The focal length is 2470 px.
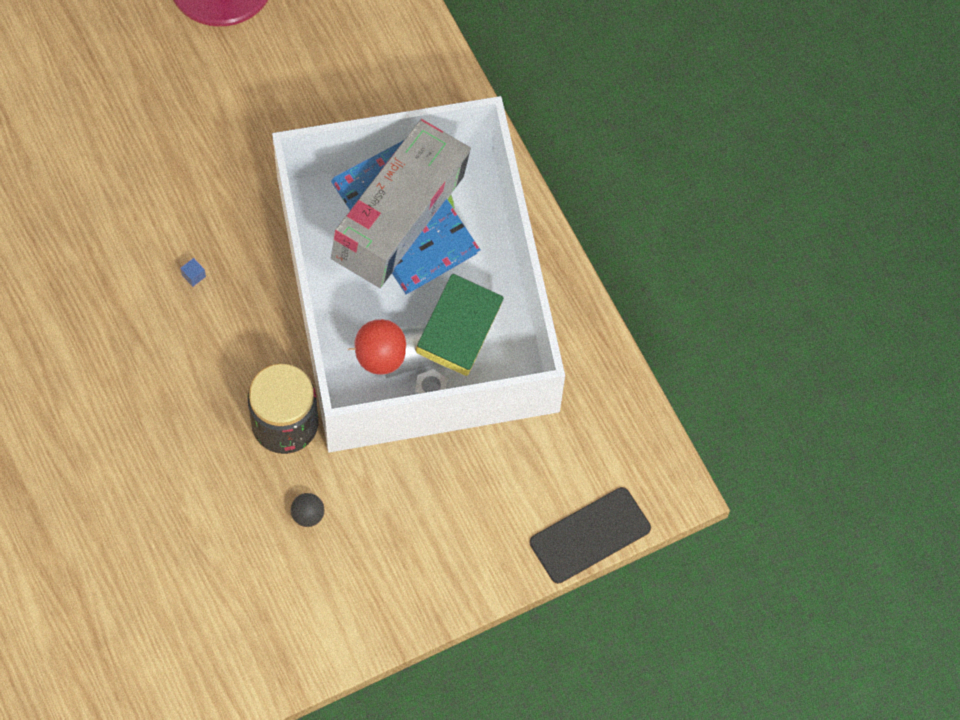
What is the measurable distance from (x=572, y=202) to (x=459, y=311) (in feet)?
3.883

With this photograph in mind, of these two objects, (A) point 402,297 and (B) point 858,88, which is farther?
(B) point 858,88

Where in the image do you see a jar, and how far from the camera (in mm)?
[283, 409], 3046 mm

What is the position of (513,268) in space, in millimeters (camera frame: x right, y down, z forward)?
(44, -120, 3244)

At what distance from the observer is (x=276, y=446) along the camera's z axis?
3.109 m

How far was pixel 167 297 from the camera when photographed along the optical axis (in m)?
3.218

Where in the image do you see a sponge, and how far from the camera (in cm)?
[459, 324], 312.6 cm

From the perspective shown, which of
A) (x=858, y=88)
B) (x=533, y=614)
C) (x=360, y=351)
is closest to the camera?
(x=360, y=351)

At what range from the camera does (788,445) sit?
4115 mm

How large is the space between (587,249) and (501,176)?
0.983m

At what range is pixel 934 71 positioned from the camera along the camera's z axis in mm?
4404

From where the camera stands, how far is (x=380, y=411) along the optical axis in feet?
9.998

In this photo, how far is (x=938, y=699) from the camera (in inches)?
155.49

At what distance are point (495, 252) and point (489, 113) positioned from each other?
0.182m

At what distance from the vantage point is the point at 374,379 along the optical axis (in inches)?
125.08

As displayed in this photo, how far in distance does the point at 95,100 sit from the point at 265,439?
56.2 centimetres

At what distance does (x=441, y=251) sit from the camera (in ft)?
10.347

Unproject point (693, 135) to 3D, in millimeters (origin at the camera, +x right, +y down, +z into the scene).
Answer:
(375, -394, 4340)
